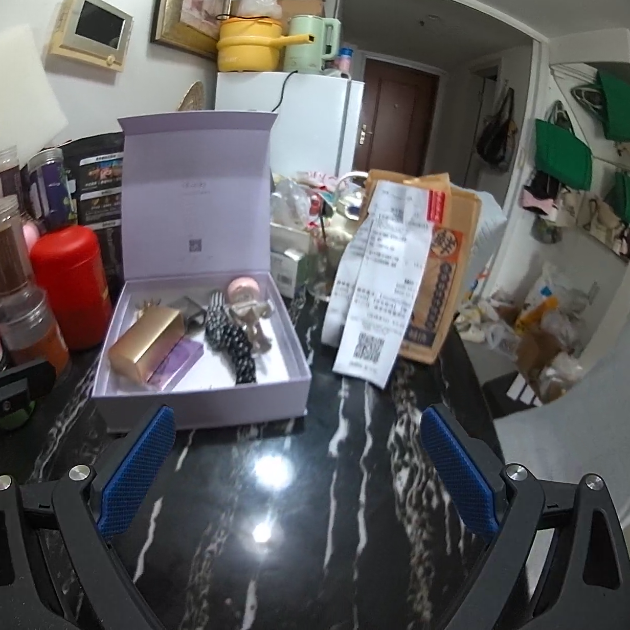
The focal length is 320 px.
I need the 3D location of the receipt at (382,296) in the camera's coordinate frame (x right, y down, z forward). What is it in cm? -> (10.3, -2.2, 37.8)
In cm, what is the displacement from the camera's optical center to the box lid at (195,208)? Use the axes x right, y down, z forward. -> (-15.0, -15.3, 42.1)
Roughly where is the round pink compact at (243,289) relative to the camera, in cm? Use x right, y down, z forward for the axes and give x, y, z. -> (-8.1, -3.6, 45.5)
